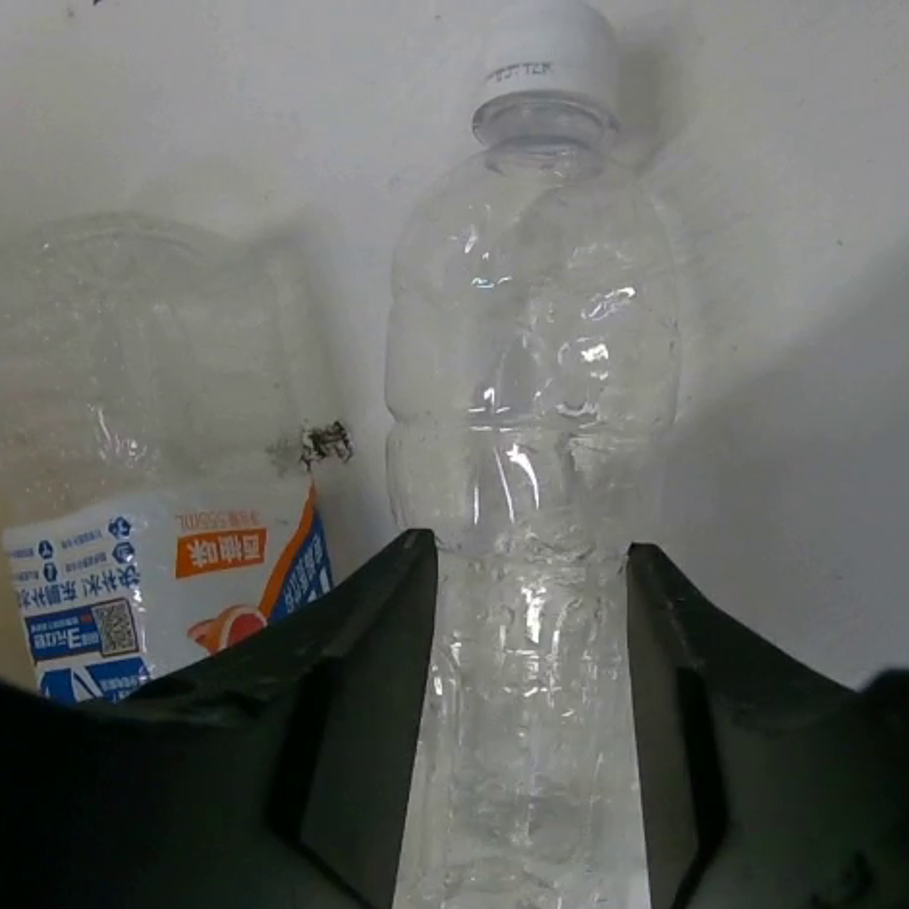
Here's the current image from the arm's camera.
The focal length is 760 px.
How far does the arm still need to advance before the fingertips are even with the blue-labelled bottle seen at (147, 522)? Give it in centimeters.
1.3cm.
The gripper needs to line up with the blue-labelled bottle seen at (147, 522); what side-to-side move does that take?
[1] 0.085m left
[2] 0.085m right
[1] 0.085m left
